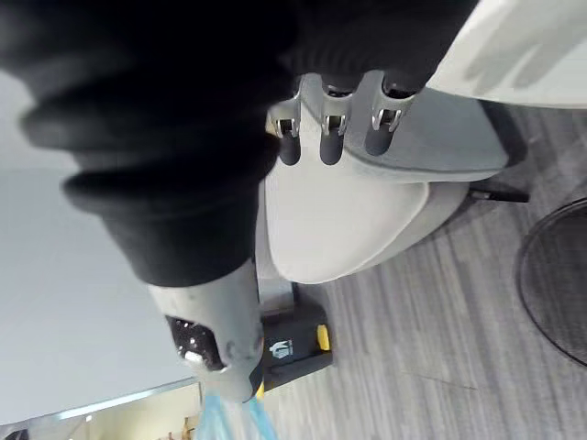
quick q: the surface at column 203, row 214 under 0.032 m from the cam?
no
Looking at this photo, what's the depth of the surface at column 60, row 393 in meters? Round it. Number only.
1.2
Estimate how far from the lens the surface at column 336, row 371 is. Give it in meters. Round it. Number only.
1.3
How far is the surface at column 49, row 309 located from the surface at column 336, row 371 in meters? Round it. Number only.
1.4
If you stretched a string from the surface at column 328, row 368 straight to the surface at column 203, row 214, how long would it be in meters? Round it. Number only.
1.6
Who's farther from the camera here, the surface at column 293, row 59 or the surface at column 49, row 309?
surface at column 49, row 309
